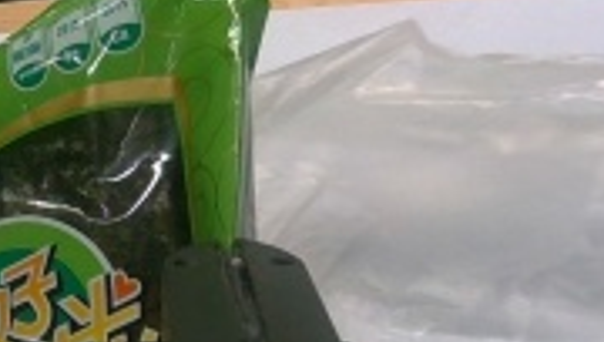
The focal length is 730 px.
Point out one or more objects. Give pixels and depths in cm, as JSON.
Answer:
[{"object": "green snack packet", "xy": [41, 296], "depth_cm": 11.6}]

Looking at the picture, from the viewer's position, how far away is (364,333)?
0.809 feet

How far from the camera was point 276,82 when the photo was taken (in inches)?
8.63

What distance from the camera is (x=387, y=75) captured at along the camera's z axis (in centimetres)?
21.7

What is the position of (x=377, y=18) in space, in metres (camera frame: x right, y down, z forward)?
(0.033, -0.071, 0.369)

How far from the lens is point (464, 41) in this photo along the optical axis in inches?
13.60

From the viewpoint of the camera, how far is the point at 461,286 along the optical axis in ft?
0.81

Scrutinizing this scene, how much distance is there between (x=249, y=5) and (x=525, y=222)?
0.516 ft

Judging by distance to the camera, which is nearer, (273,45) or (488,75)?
(488,75)

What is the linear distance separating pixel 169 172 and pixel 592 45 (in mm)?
256

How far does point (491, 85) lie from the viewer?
0.696 feet

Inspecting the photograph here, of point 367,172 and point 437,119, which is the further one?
point 367,172

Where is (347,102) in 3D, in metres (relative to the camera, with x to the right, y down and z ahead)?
(0.012, -0.019, 0.219)

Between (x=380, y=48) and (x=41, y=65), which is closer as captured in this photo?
(x=41, y=65)

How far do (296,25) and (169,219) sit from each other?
0.919 ft

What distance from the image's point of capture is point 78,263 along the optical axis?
115 millimetres

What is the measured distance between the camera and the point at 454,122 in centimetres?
21.8

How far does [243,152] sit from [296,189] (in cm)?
14.5
